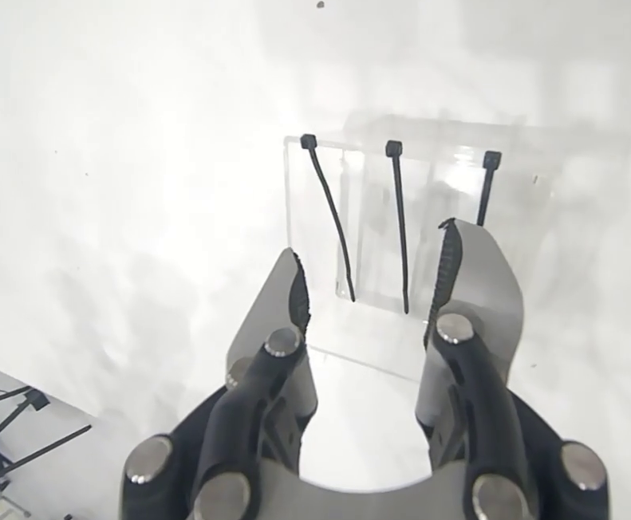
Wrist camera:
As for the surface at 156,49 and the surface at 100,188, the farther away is the surface at 100,188.
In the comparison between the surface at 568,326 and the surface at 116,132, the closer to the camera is the surface at 568,326.
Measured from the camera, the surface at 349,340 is 0.21 m away.
